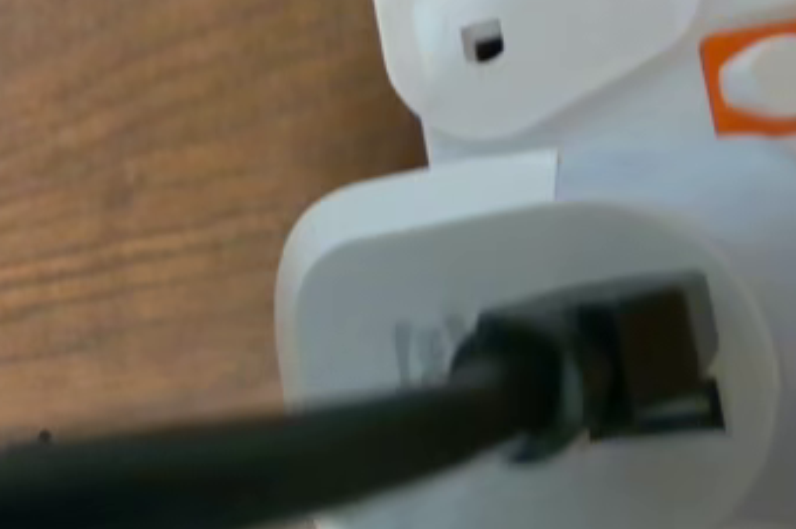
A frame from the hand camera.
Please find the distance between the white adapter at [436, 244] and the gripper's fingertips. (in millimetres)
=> 34 millimetres
